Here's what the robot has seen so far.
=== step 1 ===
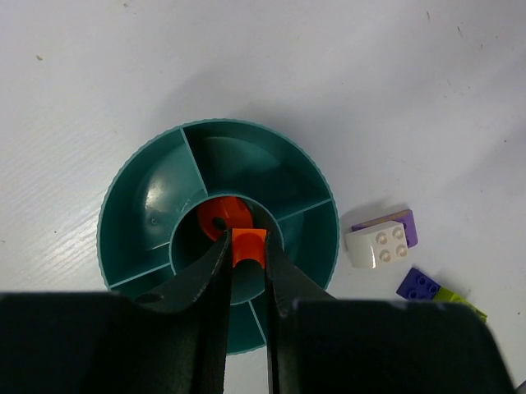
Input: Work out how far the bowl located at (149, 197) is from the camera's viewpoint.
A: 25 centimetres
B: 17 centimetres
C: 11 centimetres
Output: A
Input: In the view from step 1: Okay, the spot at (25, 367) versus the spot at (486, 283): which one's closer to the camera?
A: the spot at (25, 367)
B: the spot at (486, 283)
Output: A
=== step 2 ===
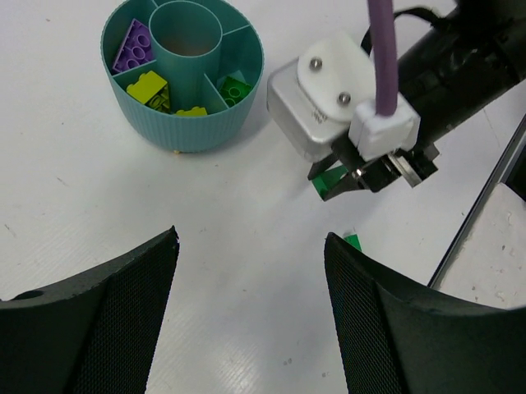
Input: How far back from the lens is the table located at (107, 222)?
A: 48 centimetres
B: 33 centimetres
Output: B
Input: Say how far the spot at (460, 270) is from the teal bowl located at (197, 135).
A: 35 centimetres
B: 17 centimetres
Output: A
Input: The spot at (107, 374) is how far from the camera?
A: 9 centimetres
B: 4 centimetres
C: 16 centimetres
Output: A
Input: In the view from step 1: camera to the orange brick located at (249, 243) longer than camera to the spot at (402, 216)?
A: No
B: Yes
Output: A
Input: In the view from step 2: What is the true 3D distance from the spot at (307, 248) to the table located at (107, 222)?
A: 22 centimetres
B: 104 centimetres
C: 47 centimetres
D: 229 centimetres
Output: A
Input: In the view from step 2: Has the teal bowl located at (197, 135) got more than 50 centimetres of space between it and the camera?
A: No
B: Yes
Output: A
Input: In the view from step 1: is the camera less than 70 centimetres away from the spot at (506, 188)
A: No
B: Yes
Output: B
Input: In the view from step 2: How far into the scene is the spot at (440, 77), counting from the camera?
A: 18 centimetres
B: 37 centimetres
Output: A
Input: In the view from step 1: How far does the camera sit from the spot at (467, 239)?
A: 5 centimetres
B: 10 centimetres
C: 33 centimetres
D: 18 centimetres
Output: C
